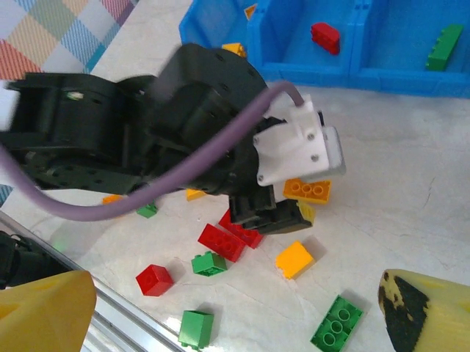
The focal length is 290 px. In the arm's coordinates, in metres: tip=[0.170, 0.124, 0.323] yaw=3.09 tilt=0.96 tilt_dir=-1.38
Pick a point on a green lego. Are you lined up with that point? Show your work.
Green lego: pixel (330, 337)
Going straight down, the gripper lands at: (315, 310)
Error right in the image ≈ 0.015 m
Error up in the image ≈ -0.029 m
Image right, in the arm's axes = (cos(yaw), sin(yaw)) = (cos(3.09), sin(3.09)) = (-0.999, 0.052)
Image up, in the arm's axes = (-sin(yaw), cos(yaw)) = (-0.052, -0.999)
Move = error right · image right + error up · image up = 0.015 · (-0.999, 0.052) + (-0.029) · (-0.052, -0.999) = (-0.013, 0.030) m
Goal = tip + move = (0.170, 0.124) + (-0.013, 0.030) = (0.157, 0.154) m
Length of the move = √((-0.013)² + 0.030²) = 0.033 m
Lined up (within 0.02 m)? 0.033 ≥ 0.02, so no
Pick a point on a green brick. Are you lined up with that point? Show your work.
Green brick: pixel (196, 323)
Going straight down, the gripper lands at: (315, 310)
Error right in the image ≈ -0.152 m
Error up in the image ≈ -0.014 m
Image right, in the arm's axes = (cos(yaw), sin(yaw)) = (cos(3.09), sin(3.09)) = (-0.999, 0.052)
Image up, in the arm's axes = (-sin(yaw), cos(yaw)) = (-0.052, -0.999)
Move = error right · image right + error up · image up = -0.152 · (-0.999, 0.052) + (-0.014) · (-0.052, -0.999) = (0.153, 0.006) m
Goal = tip + move = (0.170, 0.124) + (0.153, 0.006) = (0.323, 0.130) m
Length of the move = √(0.153² + 0.006²) = 0.153 m
Lined up (within 0.02 m)? 0.153 ≥ 0.02, so no
